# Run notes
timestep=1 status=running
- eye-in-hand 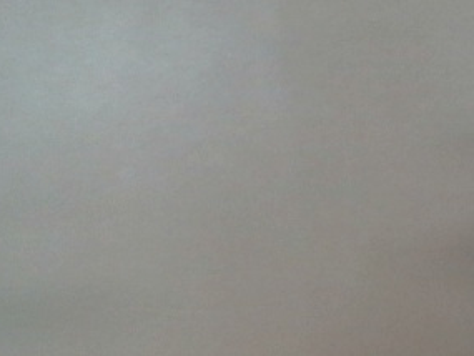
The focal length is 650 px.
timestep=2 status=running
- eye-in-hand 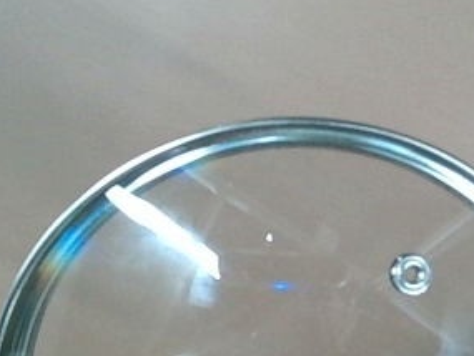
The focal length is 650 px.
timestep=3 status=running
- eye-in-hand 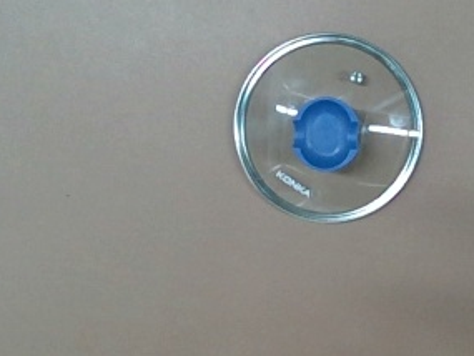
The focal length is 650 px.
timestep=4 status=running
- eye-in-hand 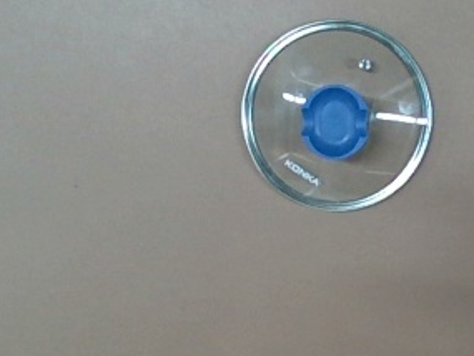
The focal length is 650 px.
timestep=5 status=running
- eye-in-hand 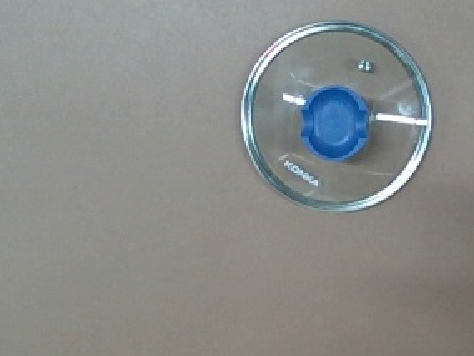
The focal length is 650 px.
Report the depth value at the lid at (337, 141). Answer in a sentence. The distance between the lens and the lid at (337, 141) is 21.0 in.
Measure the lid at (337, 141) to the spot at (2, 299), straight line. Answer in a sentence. The distance from the lid at (337, 141) to the spot at (2, 299) is 14.8 in.
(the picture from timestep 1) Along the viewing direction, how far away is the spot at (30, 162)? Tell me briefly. The depth of the spot at (30, 162) is 22.5 in.
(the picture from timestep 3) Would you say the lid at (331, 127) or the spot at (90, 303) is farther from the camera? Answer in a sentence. Of the lid at (331, 127) and the spot at (90, 303), the more remote from the camera is the spot at (90, 303).
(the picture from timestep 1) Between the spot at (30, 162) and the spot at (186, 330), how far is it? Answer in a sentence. Going straight from the spot at (186, 330) to the spot at (30, 162) covers 7.5 in.
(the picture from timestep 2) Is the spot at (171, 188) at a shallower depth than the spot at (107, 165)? yes
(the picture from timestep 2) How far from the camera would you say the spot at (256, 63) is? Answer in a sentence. Relative to the camera, the spot at (256, 63) sits at a depth of 17.6 in.
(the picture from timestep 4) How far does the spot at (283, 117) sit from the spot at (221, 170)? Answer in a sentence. In the real scene, the spot at (221, 170) and the spot at (283, 117) are separated by 3.0 in, point to point.
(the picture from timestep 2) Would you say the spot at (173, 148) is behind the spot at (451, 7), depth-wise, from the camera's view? no
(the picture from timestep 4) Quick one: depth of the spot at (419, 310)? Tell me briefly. The scene depth at the spot at (419, 310) is 23.7 in.
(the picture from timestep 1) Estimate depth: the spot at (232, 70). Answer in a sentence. The range from the camera to the spot at (232, 70) is 20.9 in.
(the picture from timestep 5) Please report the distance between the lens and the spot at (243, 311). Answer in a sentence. The spot at (243, 311) lies at roughly 24.9 in from the camera.
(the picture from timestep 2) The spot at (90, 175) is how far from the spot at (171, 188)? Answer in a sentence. Taking depth into account, the spot at (171, 188) and the spot at (90, 175) are 11.9 in apart.
